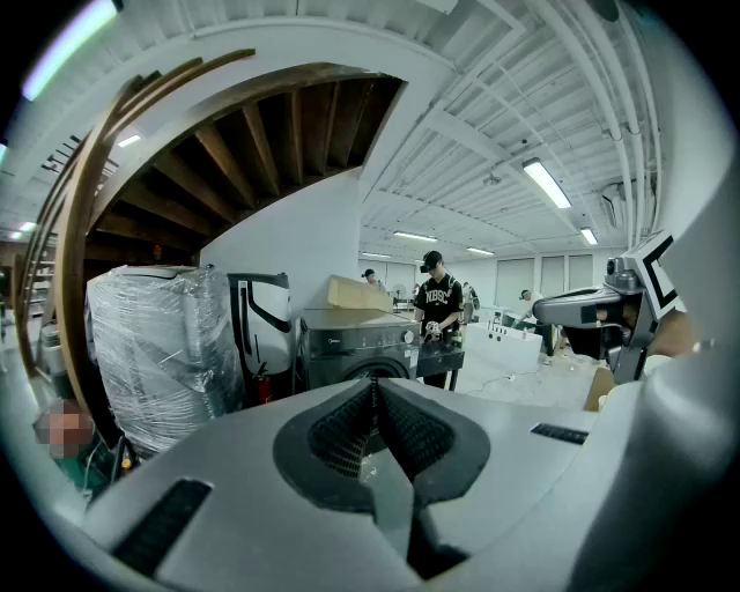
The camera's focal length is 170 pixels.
<question>depth of the spot at [339, 359]</question>
<answer>2.4 ft.</answer>
<question>depth of the spot at [261, 356]</question>
<answer>4.0 ft.</answer>
<question>depth of the spot at [377, 153]</question>
<answer>4.8 ft.</answer>
<question>depth of the spot at [500, 367]</question>
<answer>8.5 ft.</answer>
<question>depth of the spot at [227, 297]</question>
<answer>2.5 ft.</answer>
<question>depth of the spot at [439, 200]</question>
<answer>9.1 ft.</answer>
